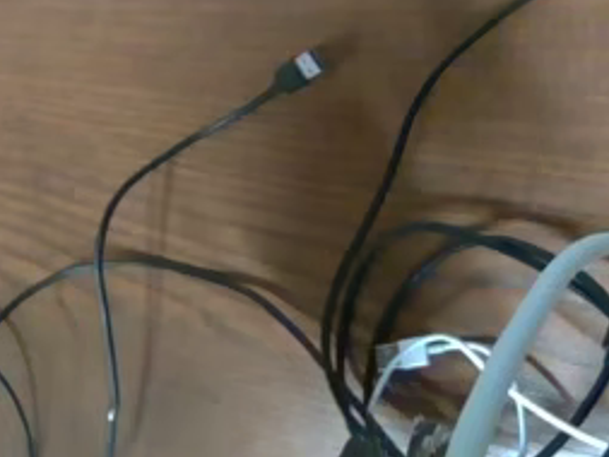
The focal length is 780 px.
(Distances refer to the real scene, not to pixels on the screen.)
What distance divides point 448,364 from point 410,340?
0.87 inches

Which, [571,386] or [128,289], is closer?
[571,386]

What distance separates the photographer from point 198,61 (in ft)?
1.474

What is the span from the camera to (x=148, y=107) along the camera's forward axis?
1.544 feet

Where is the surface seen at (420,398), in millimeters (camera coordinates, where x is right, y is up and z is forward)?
(57, -82, 378)

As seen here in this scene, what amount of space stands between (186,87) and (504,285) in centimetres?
21.6

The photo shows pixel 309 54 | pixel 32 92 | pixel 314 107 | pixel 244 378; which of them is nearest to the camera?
pixel 309 54

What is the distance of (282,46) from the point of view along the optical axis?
0.418 m

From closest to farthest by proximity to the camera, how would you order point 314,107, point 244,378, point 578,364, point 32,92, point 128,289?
1. point 578,364
2. point 314,107
3. point 244,378
4. point 128,289
5. point 32,92

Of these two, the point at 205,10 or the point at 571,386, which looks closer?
the point at 571,386

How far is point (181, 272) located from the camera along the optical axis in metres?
0.458

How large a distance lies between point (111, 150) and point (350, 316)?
0.623 feet

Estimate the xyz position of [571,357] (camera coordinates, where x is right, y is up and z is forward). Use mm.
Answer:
(119, -57, 337)

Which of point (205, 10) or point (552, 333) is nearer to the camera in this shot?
point (552, 333)

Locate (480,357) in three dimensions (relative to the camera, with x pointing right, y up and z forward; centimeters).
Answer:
(8.3, -6.0, 36.0)

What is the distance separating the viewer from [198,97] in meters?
0.450

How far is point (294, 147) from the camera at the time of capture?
0.414m

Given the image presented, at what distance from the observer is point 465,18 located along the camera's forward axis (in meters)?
0.361

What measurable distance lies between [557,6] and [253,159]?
17.8 cm

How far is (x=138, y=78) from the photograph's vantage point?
0.474 m

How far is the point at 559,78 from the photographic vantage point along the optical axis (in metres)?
0.338

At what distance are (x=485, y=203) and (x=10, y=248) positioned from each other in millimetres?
332

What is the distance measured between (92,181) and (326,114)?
0.172 m
